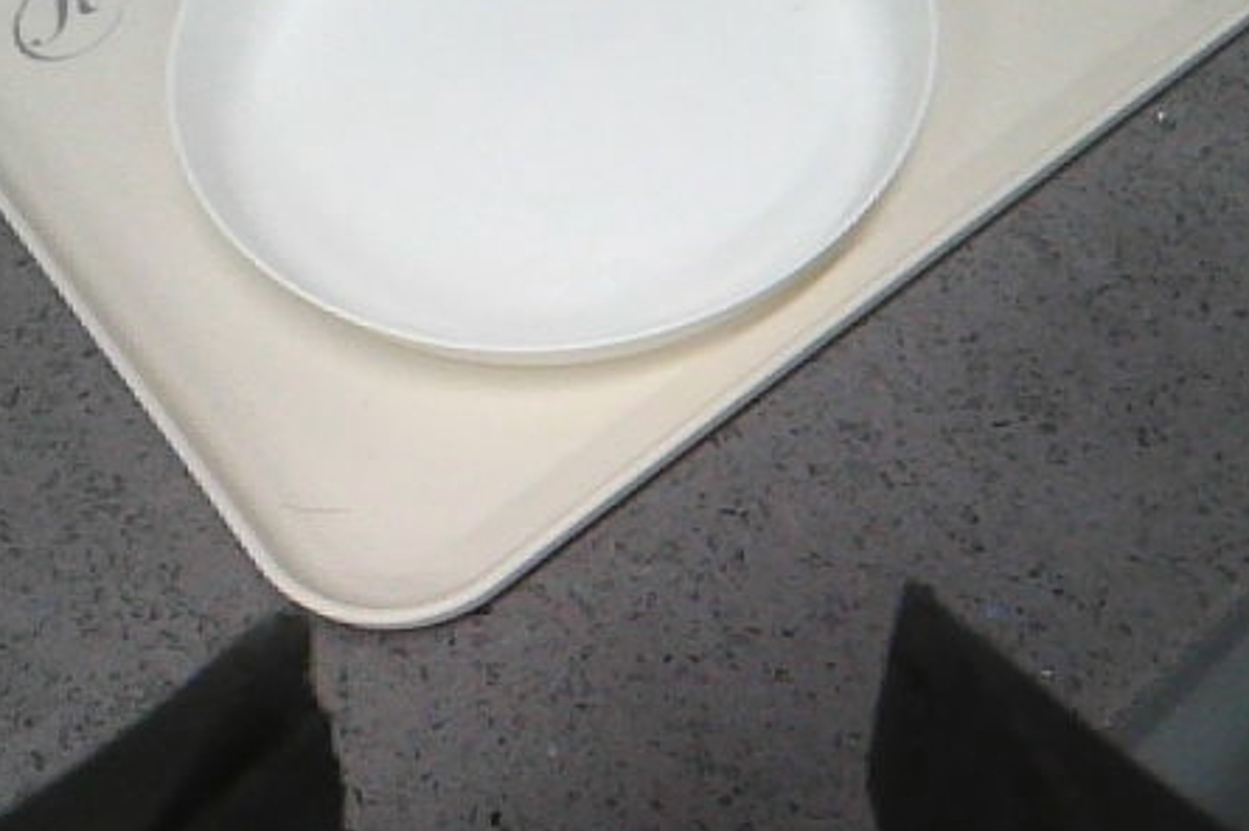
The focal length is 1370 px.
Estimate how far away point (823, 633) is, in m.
0.27
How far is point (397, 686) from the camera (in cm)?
27.3
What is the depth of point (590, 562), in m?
0.28
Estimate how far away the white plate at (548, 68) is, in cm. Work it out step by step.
Actual span ≈ 18.1 cm
Edges: (172, 74), (933, 74)
Apparent span = 933 − 172 = 761 px
Depth = focal length × actual span ÷ apparent span = 1370 × 18.1 ÷ 761 = 32.6 cm
